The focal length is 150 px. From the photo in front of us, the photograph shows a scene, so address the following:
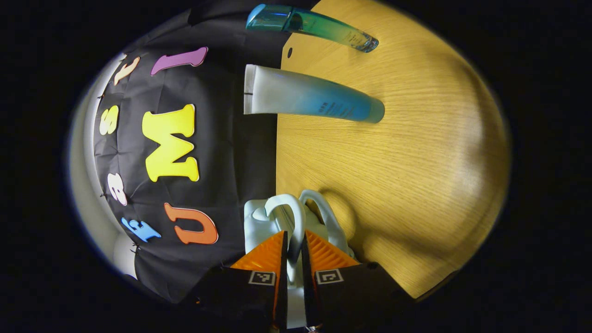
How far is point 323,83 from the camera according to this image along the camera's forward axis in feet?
0.306

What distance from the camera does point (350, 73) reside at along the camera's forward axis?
16.7 centimetres

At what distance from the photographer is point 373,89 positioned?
137mm

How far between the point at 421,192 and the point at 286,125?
0.431 m

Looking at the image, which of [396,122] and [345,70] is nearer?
[396,122]

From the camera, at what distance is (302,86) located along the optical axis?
0.289 ft

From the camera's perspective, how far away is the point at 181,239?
1.938 feet

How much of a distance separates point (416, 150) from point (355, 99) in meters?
0.077

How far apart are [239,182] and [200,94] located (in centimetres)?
45.8

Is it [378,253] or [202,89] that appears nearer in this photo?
[378,253]

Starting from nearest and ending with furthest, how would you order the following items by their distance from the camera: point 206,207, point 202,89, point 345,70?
point 345,70
point 202,89
point 206,207

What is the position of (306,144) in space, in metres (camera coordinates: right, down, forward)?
(0.027, -0.062, 0.326)

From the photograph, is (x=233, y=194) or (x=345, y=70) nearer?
(x=345, y=70)

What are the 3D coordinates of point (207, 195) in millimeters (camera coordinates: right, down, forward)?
(-385, 129, 564)

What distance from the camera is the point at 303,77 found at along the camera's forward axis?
0.087 meters

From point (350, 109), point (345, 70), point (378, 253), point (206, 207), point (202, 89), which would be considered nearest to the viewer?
point (350, 109)

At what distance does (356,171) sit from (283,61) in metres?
0.612

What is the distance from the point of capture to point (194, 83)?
401 millimetres

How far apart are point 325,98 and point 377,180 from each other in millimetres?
114

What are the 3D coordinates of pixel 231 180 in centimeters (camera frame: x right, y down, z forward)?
(-26.2, 5.0, 57.9)

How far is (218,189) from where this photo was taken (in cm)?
57.1

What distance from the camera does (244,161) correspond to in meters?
0.574

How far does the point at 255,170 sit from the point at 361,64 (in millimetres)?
555
